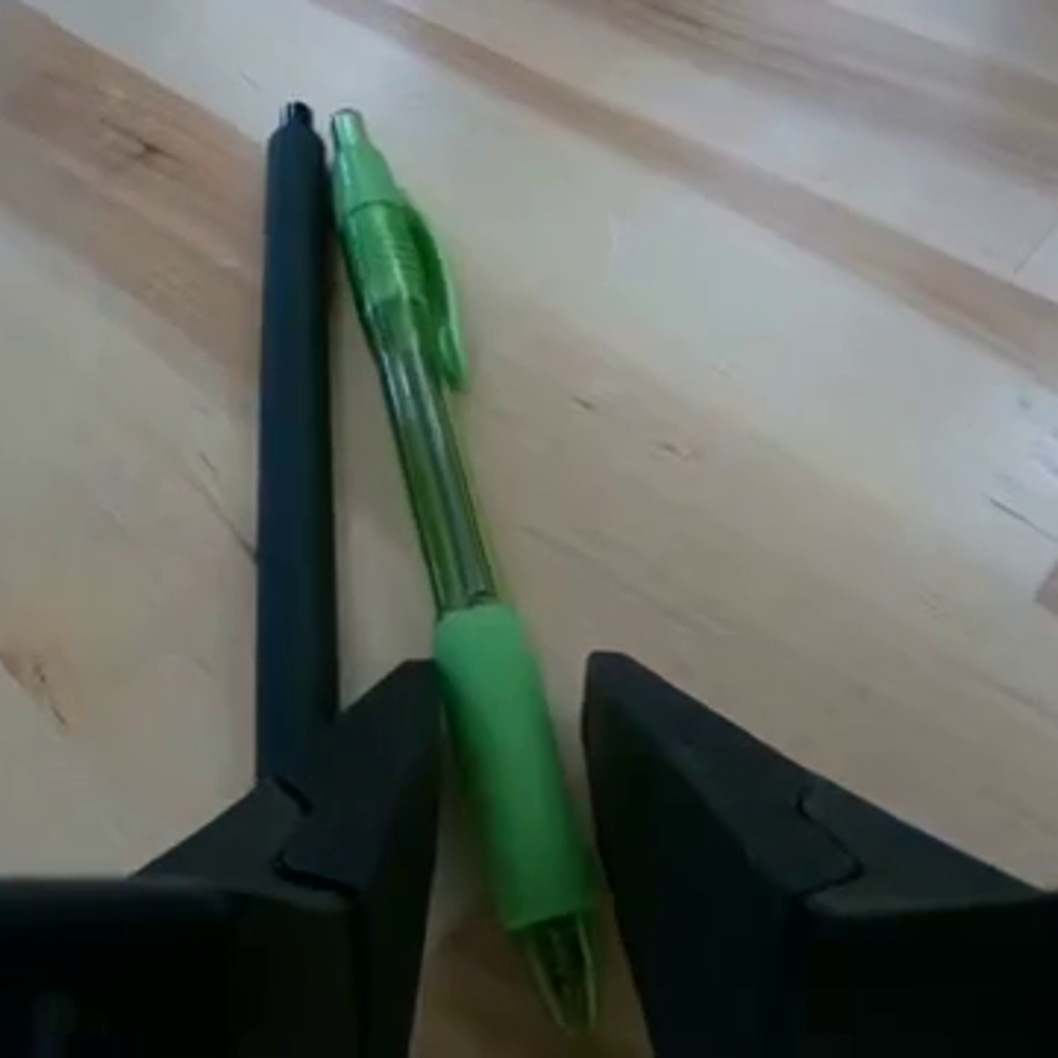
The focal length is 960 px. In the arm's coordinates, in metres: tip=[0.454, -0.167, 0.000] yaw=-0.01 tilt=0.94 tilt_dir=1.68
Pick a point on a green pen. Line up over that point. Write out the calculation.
Green pen: pixel (539, 877)
Where the gripper would land: (520, 705)
Offset right in the image ≈ 0.001 m
Offset up in the image ≈ -0.021 m
Image right, in the arm's axes = (cos(yaw), sin(yaw)) = (cos(-0.01), sin(-0.01)) = (1.000, -0.010)
Image up, in the arm's axes = (-sin(yaw), cos(yaw)) = (0.010, 1.000)
Move = offset right × image right + offset up × image up = 0.001 × (1.000, -0.010) + (-0.021) × (0.010, 1.000) = (0.001, -0.021) m
Target = tip + move = (0.454, -0.167) + (0.001, -0.021) = (0.455, -0.188) m
Distance to move = √(0.001² + (-0.021)²) = 0.021 m
Already lined up (within 0.02 m)? 0.021 ≥ 0.02, so no
